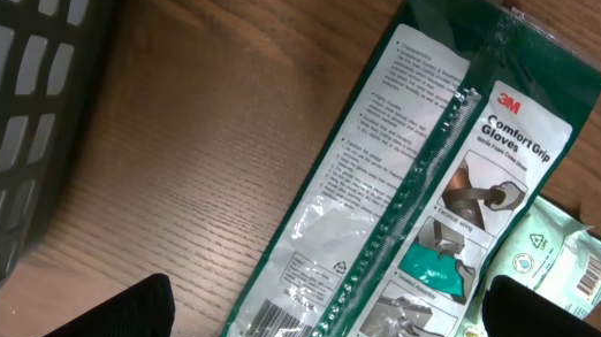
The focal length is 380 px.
Prompt: Which side of the barcode near x=268, y=324, right or left in the camera view, faces away from the wipes packet near x=554, y=257?
Response: left

Prompt: Which direction, right or left, should a viewer glance to move from the wipes packet near x=554, y=257 over to the barcode near x=268, y=324 in this picture?
Response: left

Prompt: If your eyes travel down the frame, which of the wipes packet near x=554, y=257 or the barcode near x=268, y=324 is the final one they meet?
Response: the barcode

Prompt: In a horizontally flipped, selfie-style version of this photo, is the glove pack near x=416, y=186 on the left or right?
Response: left

